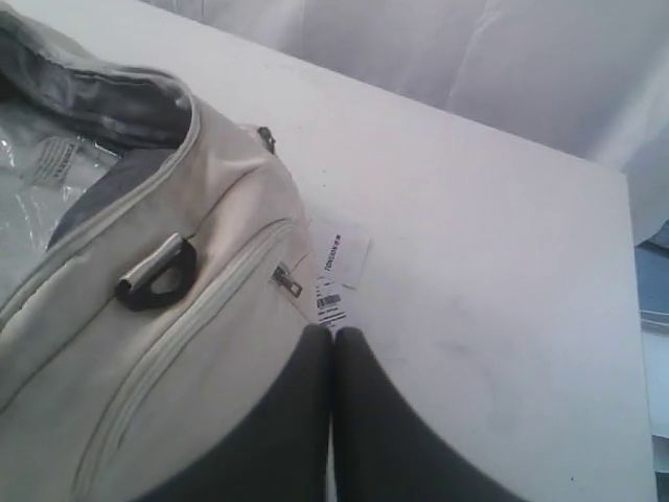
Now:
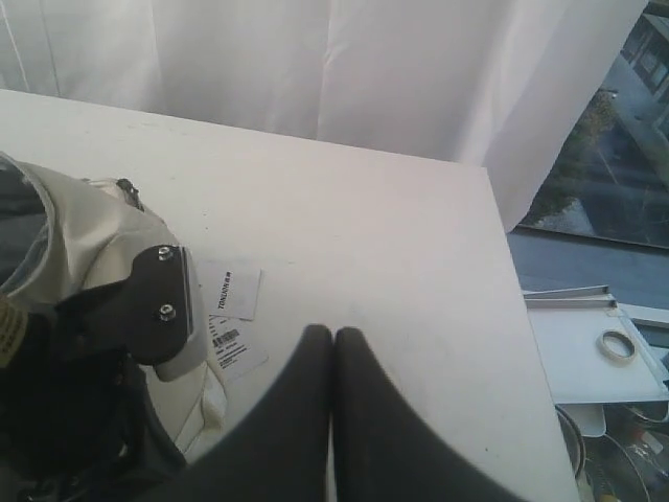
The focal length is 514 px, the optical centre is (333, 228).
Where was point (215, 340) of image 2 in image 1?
[319, 300]
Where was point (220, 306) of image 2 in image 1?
[326, 268]
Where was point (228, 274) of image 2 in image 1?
[338, 237]
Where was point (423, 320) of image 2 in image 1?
[527, 329]
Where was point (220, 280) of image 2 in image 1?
[329, 242]
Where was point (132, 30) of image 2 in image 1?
out of view
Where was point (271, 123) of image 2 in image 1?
[401, 85]
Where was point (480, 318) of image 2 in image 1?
[589, 341]
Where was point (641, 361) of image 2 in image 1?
out of view
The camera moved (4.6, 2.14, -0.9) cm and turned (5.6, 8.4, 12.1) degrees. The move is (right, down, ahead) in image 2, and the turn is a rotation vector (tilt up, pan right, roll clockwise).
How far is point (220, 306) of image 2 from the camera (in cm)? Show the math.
Match in image 1: (326, 268)
Lens distortion: small
Without the rotation = (326, 268) rotated by (-5.6, -8.4, -12.1) degrees = (264, 328)
Disparity in x = 264 - 220 = 44 px
Pixels from centre = 264 - 333 = -69 px
Depth = (focal length × move right - pixels from centre × move ahead) / disparity = (514 × 4.6 - (-69) × (-0.9)) / 44 = (2364.4 - 62.1) / 44 = 2302.3 / 44 = 52.3 cm
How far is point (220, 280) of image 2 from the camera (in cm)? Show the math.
Match in image 1: (329, 242)
Lens distortion: small
Without the rotation = (329, 242) rotated by (-5.6, -8.4, -12.1) degrees = (262, 301)
Disparity in x = 262 - 220 = 42 px
Pixels from centre = 262 - 333 = -71 px
Depth = (focal length × move right - pixels from centre × move ahead) / disparity = (514 × 4.6 - (-71) × (-0.9)) / 42 = (2364.4 - 63.9) / 42 = 2300.5 / 42 = 54.8 cm
